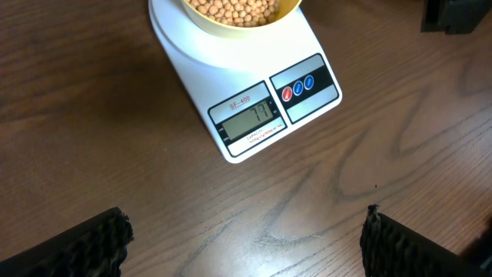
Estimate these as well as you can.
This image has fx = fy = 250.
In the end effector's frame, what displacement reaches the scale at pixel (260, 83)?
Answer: right 0.5 inches / up 0.4 inches / forward 7.2 inches
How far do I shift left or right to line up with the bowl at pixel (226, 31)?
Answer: left 0.7 inches
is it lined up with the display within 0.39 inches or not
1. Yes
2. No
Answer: 2
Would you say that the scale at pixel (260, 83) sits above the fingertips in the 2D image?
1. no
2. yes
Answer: 2
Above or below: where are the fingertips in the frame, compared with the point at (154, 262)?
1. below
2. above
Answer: 2
